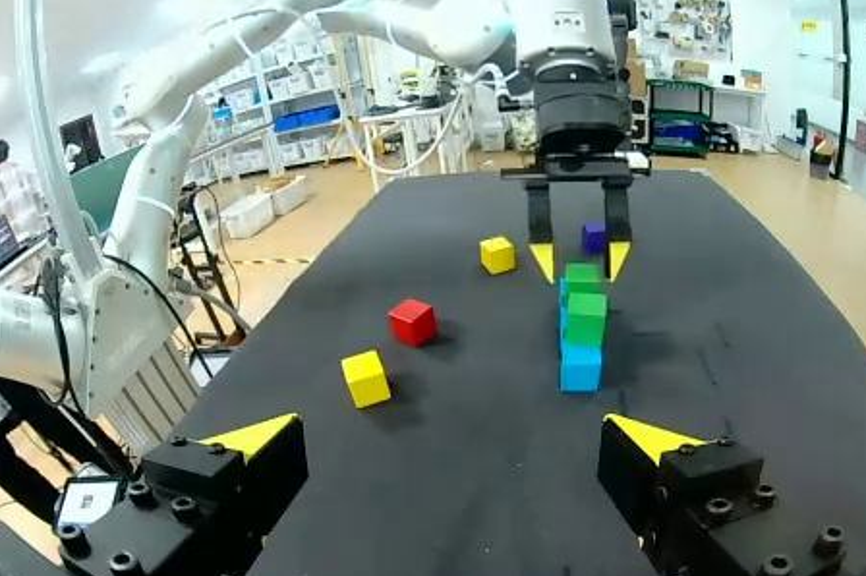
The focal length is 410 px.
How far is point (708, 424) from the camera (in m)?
0.253
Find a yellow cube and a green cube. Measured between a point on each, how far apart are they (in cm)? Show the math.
Yellow cube: at (362, 370), depth ~ 31.0 cm
Green cube: at (584, 310), depth ~ 29.9 cm
Gap in the image plane ~ 17.8 cm
Depth gap = 31.0 - 29.9 = 1.1 cm
Total distance = sqrt(gap in the image plane**2 + depth gap**2) = sqrt(17.8**2 + 1.1**2) = 17.8 cm
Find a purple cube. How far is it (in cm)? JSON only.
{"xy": [594, 232], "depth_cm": 48.3}
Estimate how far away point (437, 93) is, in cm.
220.2
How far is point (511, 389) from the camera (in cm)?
31.8
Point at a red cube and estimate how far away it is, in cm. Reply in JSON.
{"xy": [412, 321], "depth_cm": 36.5}
